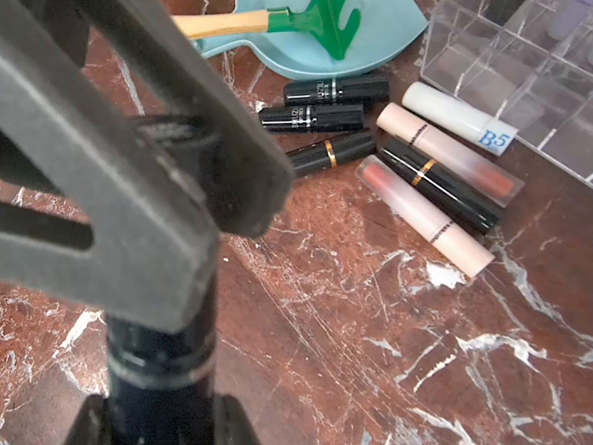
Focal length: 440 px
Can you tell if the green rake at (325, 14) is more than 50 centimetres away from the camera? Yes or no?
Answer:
No
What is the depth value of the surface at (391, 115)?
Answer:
Approximately 34.2 centimetres
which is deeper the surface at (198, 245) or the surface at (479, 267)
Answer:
The surface at (479, 267)
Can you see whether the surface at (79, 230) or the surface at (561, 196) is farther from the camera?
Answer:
The surface at (561, 196)
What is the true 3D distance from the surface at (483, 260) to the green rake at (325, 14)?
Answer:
Approximately 20.6 centimetres
